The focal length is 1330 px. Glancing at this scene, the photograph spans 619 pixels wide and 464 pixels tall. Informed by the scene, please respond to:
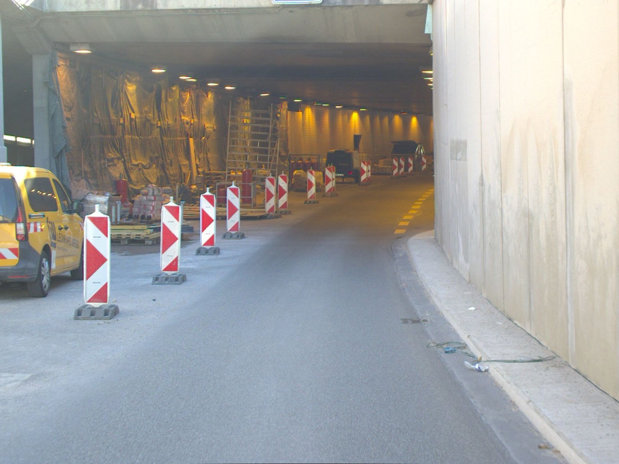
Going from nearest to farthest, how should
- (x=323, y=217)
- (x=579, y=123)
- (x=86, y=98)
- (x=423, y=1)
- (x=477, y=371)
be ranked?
(x=579, y=123), (x=477, y=371), (x=423, y=1), (x=86, y=98), (x=323, y=217)

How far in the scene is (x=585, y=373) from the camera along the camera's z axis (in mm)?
10344

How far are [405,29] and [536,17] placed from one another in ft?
57.4

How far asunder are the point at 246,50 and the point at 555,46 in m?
22.8

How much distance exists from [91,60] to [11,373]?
23204mm

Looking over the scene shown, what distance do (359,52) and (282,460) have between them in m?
27.3

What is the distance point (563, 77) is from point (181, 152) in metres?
34.6

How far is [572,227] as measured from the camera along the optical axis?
10846mm

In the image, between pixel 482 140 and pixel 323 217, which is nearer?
pixel 482 140

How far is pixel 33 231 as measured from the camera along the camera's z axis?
17299 millimetres

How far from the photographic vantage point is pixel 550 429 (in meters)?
8.52

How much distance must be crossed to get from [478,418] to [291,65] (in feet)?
105

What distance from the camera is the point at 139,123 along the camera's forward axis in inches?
1534

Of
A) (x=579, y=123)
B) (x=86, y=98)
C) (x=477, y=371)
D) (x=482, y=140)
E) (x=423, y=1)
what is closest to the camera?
(x=579, y=123)

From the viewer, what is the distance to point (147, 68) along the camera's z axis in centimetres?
3971

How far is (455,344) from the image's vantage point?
13076mm

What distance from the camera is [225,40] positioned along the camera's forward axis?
3043 centimetres

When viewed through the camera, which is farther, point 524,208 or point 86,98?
point 86,98

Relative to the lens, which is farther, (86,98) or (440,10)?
(86,98)

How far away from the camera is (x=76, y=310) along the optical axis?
1622 centimetres

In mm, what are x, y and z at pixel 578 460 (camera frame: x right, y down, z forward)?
(1536, 1295, 7585)

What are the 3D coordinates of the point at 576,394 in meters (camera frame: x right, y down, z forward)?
(1.91, 1.15, 9.50)

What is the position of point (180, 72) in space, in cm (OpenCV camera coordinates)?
(-433, -531, 4428)
